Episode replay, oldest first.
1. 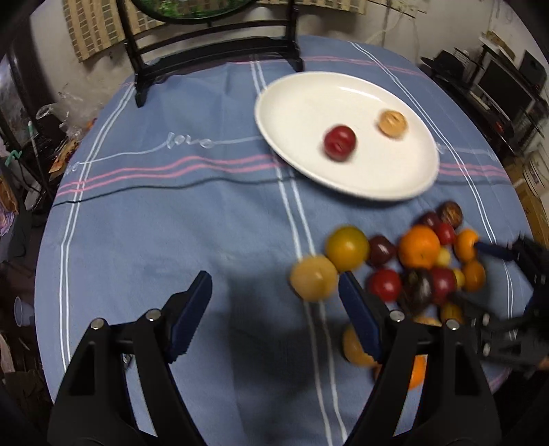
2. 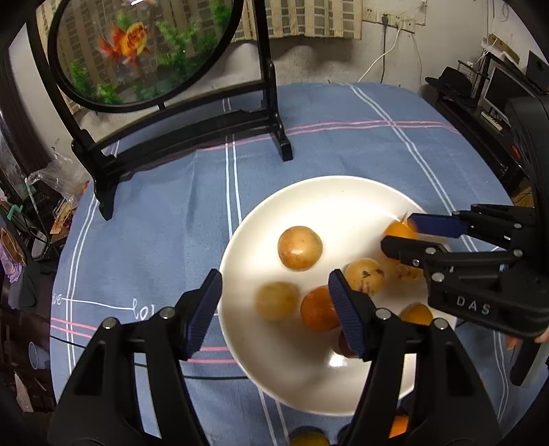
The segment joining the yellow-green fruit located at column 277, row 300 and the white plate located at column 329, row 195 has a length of 13.6 cm.
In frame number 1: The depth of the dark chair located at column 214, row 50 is 33.0 cm.
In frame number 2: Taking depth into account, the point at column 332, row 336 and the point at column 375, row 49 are 114.4 cm apart.
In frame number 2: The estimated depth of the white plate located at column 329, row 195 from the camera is 24.3 cm.
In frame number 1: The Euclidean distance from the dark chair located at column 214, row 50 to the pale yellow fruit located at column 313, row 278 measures 46.5 cm.
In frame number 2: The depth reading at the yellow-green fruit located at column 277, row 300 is 17.5 cm.
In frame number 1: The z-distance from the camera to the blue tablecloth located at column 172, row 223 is 19.8 cm.
